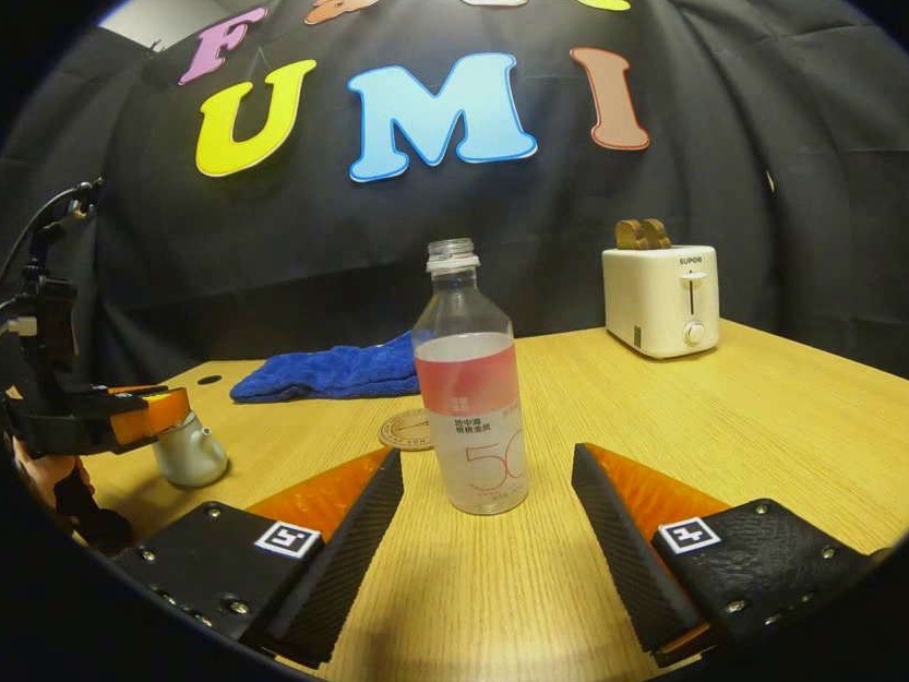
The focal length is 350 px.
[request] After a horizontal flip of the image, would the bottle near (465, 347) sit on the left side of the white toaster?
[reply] No.
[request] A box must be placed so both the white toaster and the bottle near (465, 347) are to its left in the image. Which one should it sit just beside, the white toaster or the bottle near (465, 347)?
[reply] The white toaster.
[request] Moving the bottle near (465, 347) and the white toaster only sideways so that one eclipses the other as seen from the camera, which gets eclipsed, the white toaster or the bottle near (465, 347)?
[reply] The white toaster.
